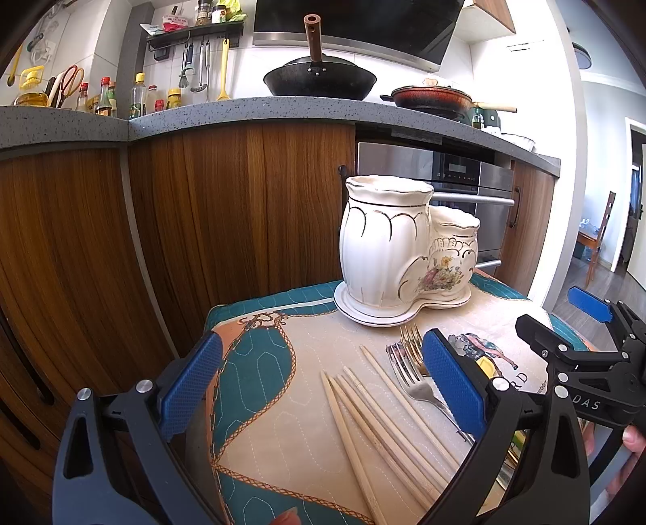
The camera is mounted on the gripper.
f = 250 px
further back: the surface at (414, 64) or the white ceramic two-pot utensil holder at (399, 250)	the surface at (414, 64)
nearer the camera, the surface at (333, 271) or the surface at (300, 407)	the surface at (300, 407)
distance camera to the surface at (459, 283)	0.25 metres
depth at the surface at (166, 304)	0.49 metres
